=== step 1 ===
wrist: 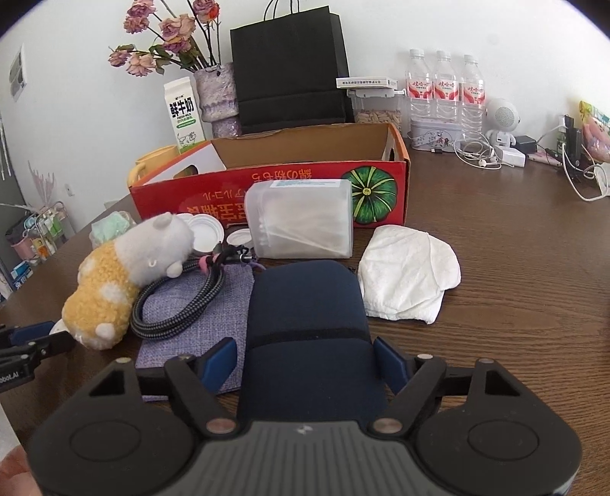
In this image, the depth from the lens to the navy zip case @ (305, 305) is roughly 0.148 meters.
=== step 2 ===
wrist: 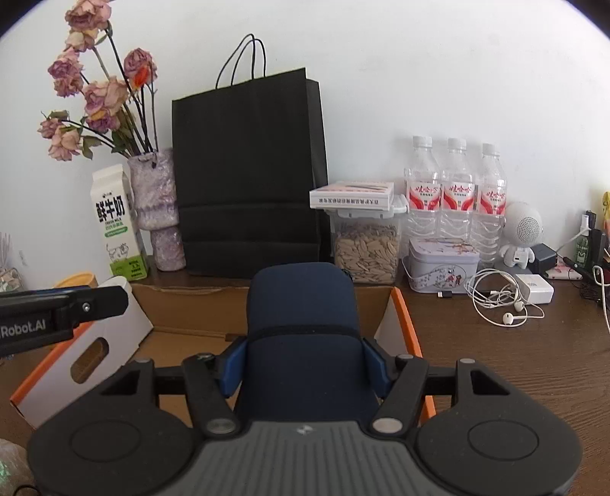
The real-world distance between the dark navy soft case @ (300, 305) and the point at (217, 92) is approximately 0.407 meters.
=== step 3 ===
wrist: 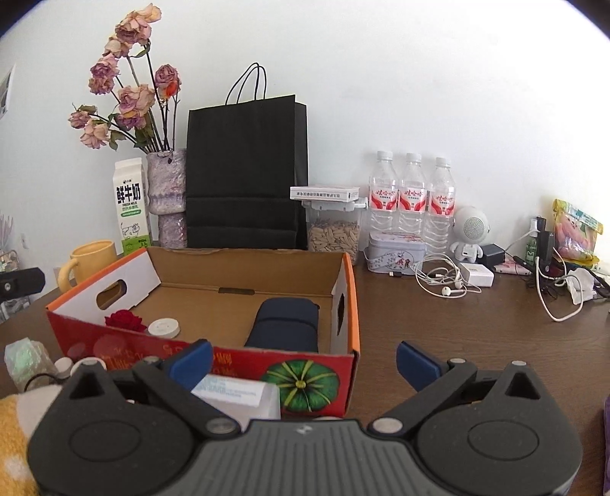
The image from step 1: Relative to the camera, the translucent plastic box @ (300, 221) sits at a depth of 0.223 meters.
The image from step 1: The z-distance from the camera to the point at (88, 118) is 0.836 meters.
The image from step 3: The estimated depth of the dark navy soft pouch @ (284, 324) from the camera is 0.287 meters.
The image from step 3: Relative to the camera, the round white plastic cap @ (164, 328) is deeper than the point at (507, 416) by 0.262 meters.
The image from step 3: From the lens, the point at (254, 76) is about 0.534 meters away.
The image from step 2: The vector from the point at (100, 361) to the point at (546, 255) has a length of 0.719 meters.
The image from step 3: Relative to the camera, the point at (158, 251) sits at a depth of 0.420 meters.
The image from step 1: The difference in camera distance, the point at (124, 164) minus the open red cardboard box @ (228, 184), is 0.675 meters.
